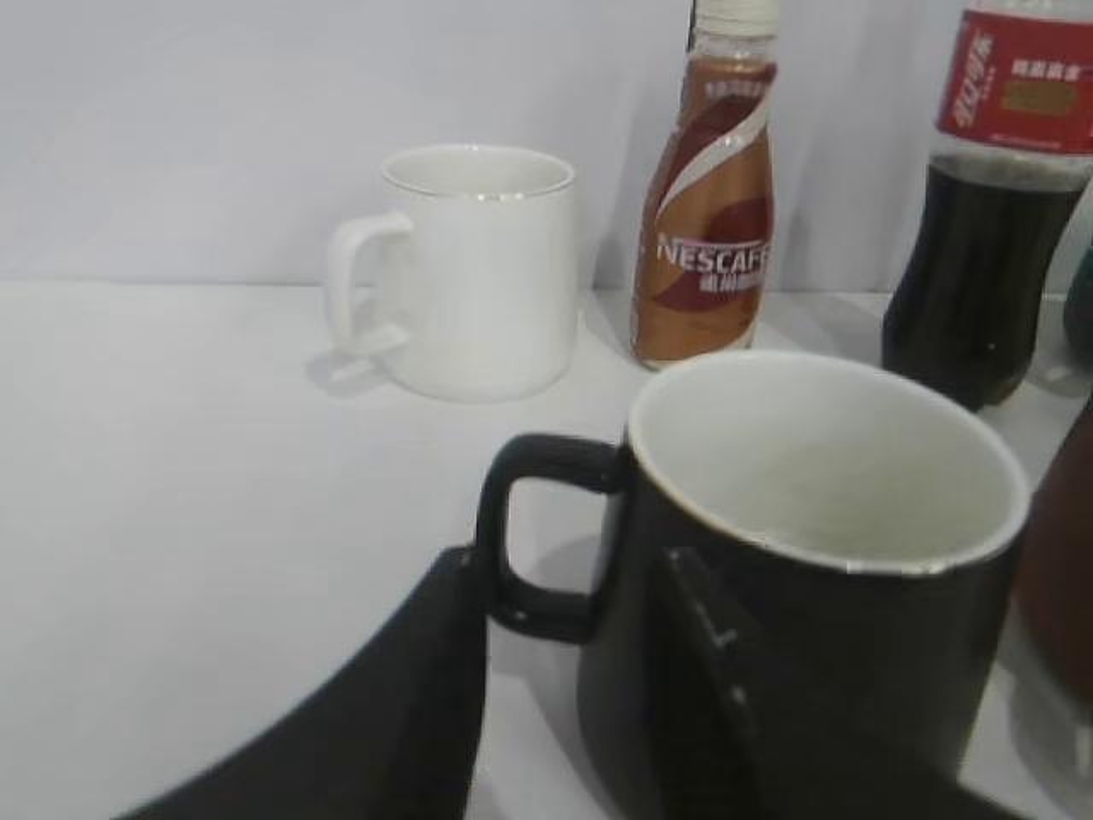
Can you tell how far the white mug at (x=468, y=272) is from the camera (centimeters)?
32.7 cm

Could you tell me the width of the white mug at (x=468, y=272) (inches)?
4.2 in

